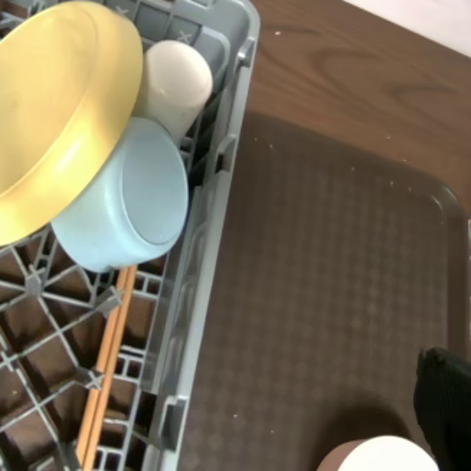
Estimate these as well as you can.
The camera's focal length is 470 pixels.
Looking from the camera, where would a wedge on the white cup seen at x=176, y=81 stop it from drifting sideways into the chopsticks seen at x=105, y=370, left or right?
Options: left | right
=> left
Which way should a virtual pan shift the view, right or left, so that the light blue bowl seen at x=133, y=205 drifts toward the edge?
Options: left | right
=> right
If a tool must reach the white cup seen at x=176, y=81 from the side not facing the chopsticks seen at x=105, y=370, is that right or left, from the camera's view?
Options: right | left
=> right
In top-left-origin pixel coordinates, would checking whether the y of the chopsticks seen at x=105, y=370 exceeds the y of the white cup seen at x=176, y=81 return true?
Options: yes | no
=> yes
